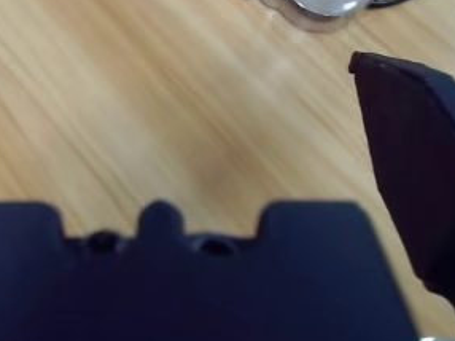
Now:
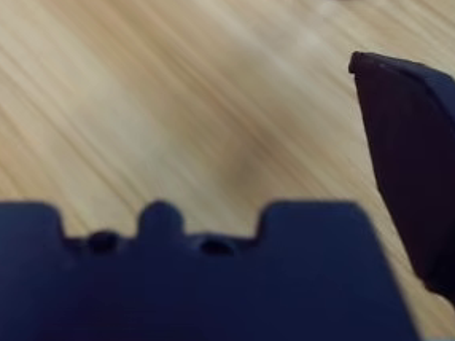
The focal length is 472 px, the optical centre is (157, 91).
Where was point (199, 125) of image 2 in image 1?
[181, 130]
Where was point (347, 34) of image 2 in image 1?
[315, 63]
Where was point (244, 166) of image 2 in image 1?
[218, 169]
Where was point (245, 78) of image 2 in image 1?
[224, 93]
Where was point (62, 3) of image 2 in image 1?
[66, 12]
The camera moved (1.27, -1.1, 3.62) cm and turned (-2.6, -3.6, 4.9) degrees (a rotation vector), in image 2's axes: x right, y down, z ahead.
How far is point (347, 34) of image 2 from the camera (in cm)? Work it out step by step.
Same point in image 1: (315, 63)
Lens distortion: small
With the camera's turn undone = (315, 63) rotated by (2.6, 3.6, -4.9) degrees = (345, 25)
Shift in y = 25 - 34 = -9 px, too small to triangulate
Depth ≈ 31.0 cm
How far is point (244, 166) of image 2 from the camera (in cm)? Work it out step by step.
Same point in image 1: (218, 169)
Lens distortion: small
With the camera's turn undone = (218, 169) rotated by (2.6, 3.6, -4.9) degrees = (254, 141)
Shift in y = 141 - 166 = -25 px
Pixels from centre = 141 - 91 = 50 px
Depth = (focal length * move down - pixels from centre * move ahead) / shift = (472 * (-1.1) - 50 * 3.62) / (-25) = (-519.2 - 181) / (-25) = -700.2 / (-25) = 28.0 cm
